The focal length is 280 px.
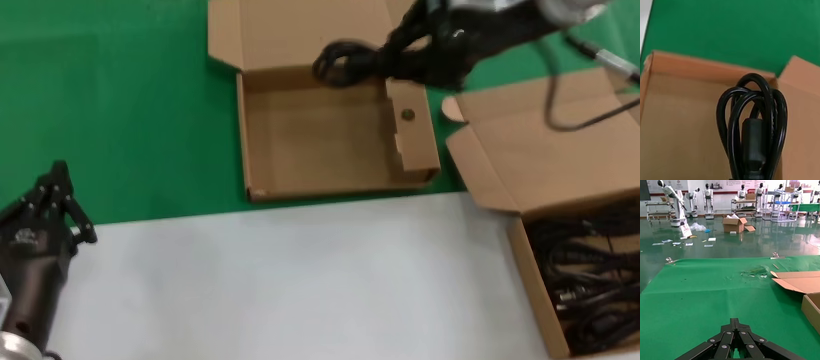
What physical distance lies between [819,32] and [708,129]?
0.295 metres

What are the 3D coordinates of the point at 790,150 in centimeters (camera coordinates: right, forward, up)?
(8.1, 36.9, -8.0)

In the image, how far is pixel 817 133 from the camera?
0.412m

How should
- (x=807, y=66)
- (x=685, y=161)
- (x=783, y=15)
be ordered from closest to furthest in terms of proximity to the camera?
1. (x=685, y=161)
2. (x=807, y=66)
3. (x=783, y=15)

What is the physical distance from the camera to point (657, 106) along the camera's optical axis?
15.13 inches

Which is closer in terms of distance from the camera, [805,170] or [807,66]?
[805,170]

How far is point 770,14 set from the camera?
20.25 inches

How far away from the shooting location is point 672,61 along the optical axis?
377 mm

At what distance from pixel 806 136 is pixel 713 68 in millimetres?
164

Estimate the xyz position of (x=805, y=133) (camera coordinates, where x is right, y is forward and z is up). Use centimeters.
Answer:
(10.7, 39.6, -6.1)

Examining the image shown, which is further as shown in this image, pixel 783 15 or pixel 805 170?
pixel 783 15

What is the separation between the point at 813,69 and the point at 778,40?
0.089 meters

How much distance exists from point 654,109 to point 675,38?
121 millimetres

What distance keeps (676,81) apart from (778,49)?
7.49 inches

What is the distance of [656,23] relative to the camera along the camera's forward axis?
43.7cm

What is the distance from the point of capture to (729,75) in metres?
0.405

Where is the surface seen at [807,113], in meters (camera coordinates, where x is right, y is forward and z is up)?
(0.115, 0.412, -0.034)

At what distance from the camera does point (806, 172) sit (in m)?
0.375

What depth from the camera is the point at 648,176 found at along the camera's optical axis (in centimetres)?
34.5

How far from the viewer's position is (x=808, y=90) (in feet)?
1.404

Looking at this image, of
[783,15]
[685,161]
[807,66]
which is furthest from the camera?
[783,15]
